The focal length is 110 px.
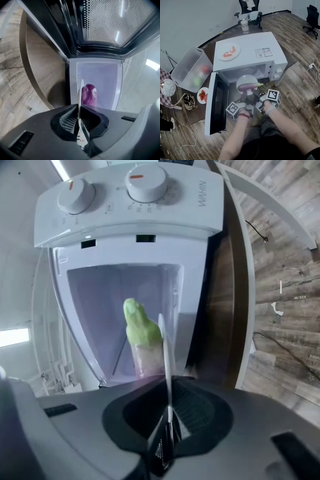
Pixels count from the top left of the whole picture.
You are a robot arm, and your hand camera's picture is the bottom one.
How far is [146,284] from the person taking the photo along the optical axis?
0.398 meters

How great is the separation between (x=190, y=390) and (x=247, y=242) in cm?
18.3

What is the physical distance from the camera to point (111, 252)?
0.391 feet

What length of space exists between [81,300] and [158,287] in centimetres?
29.3

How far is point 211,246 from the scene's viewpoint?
0.135 m

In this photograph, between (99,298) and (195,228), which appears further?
(99,298)

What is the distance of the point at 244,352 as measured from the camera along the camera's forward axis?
0.357 ft

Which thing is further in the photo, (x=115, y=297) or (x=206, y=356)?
(x=115, y=297)

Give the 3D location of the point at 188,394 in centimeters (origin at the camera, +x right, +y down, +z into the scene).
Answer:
(2.3, 6.1, 7.4)

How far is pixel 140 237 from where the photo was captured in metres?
0.112

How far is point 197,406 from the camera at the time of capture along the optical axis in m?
0.063

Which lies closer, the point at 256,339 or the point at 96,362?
the point at 96,362

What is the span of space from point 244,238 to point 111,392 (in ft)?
0.711

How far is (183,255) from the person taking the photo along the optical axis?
0.123m

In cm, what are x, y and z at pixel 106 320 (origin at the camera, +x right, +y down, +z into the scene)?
(-15.3, 0.2, 29.1)

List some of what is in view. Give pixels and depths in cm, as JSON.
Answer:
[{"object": "green stem", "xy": [139, 325], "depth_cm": 10.7}]

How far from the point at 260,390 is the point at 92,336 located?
1.154 metres

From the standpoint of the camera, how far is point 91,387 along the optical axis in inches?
91.35
